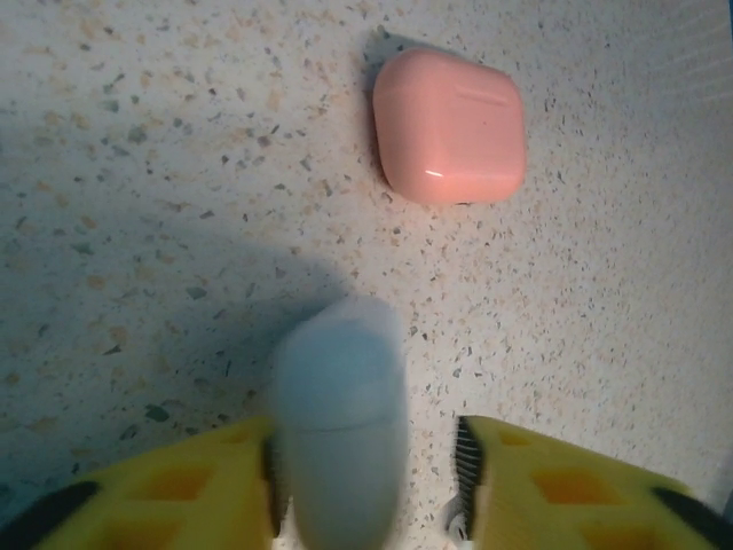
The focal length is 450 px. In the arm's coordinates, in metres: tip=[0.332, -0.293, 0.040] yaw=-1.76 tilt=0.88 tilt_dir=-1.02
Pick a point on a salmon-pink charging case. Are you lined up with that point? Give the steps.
Salmon-pink charging case: pixel (449, 115)
Spot straight below the gripper: (366, 436)
Gap right in the picture ≈ 0.032 m
Gap up in the picture ≈ 0.082 m
Picture right, in the arm's axes = (cos(yaw), sin(yaw)) = (cos(-1.76), sin(-1.76)) = (-0.188, -0.982)
Picture up, in the arm's axes = (-sin(yaw), cos(yaw)) = (0.982, -0.188)
Move = gap right · picture right + gap up · picture up = 0.032 · (-0.188, -0.982) + 0.082 · (0.982, -0.188) = (0.075, -0.047) m
Goal = tip + move = (0.332, -0.293) + (0.075, -0.047) = (0.407, -0.340) m
Distance to move = √(0.075² + (-0.047)²) = 0.089 m
Lined up (within 0.02 m)? 0.089 ≥ 0.02, so no
